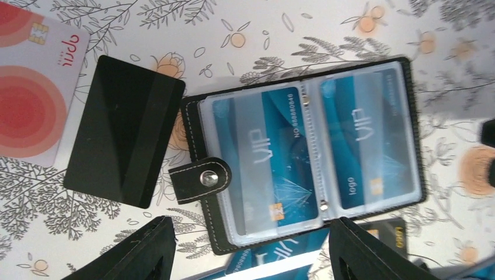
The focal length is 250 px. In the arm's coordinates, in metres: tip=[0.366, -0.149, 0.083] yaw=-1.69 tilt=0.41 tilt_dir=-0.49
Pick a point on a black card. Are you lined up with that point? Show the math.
Black card: pixel (122, 131)
Where the gripper would land: (237, 190)
Error right in the picture ≈ -0.070 m
Error up in the picture ≈ 0.037 m
Picture right, in the arm's axes = (cos(yaw), sin(yaw)) = (cos(-1.69), sin(-1.69)) = (-0.119, -0.993)
Picture up, in the arm's axes = (-sin(yaw), cos(yaw)) = (0.993, -0.119)
Move = error right · picture right + error up · picture up = -0.070 · (-0.119, -0.993) + 0.037 · (0.993, -0.119) = (0.045, 0.065) m
New position = tip + move = (0.366, -0.149) + (0.045, 0.065) = (0.411, -0.084) m
Distance to move = √(0.045² + 0.065²) = 0.079 m
Lined up (within 0.02 m)? 0.079 ≥ 0.02, so no
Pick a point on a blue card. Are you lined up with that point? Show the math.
Blue card: pixel (274, 259)
Where the gripper would land: (237, 190)
Error right in the picture ≈ 0.025 m
Error up in the picture ≈ -0.052 m
Picture right, in the arm's axes = (cos(yaw), sin(yaw)) = (cos(-1.69), sin(-1.69)) = (-0.119, -0.993)
Picture up, in the arm's axes = (-sin(yaw), cos(yaw)) = (0.993, -0.119)
Move = error right · picture right + error up · picture up = 0.025 · (-0.119, -0.993) + (-0.052) · (0.993, -0.119) = (-0.055, -0.019) m
New position = tip + move = (0.366, -0.149) + (-0.055, -0.019) = (0.311, -0.168) m
Distance to move = √((-0.055)² + (-0.019)²) = 0.058 m
Lined up (within 0.02 m)? 0.058 ≥ 0.02, so no
